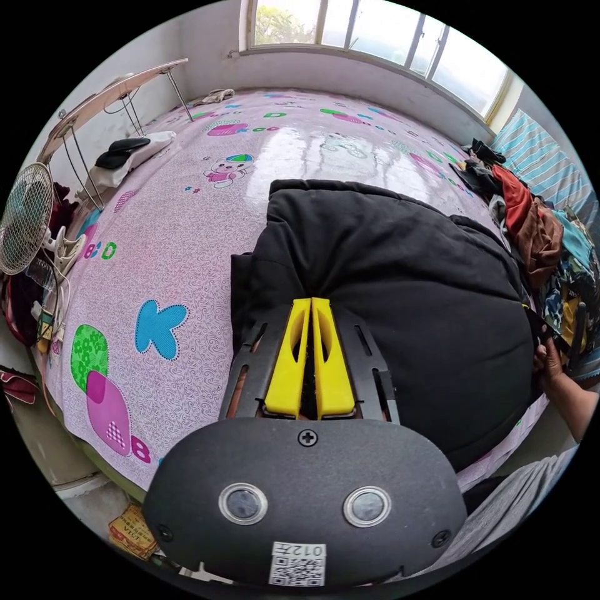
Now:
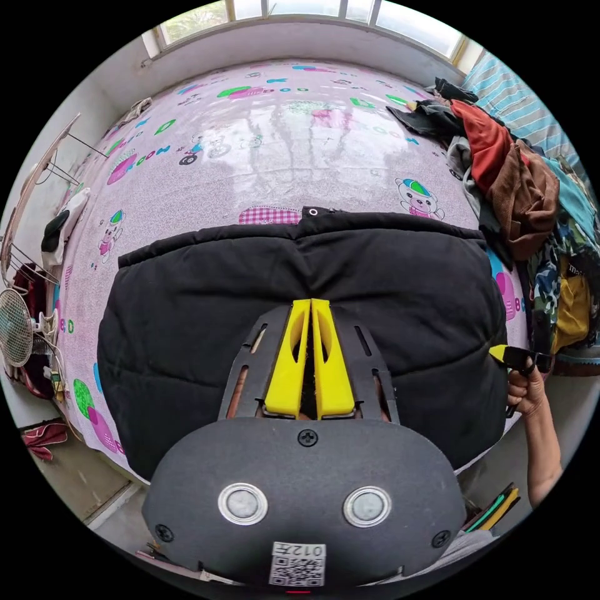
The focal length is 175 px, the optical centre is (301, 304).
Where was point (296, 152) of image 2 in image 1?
[416, 180]
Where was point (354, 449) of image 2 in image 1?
on the gripper
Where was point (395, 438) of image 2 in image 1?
on the gripper
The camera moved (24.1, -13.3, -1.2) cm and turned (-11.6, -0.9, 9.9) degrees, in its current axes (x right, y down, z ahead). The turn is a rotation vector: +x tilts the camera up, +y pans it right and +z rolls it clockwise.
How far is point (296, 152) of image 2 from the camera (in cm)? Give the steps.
Same point in image 1: (416, 180)
Lens distortion: too large to triangulate
Estimated depth ≈ 25.2 cm
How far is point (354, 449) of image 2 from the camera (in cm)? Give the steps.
Same point in image 1: it moves with the camera, so can't triangulate
Estimated depth ≈ 4.1 cm
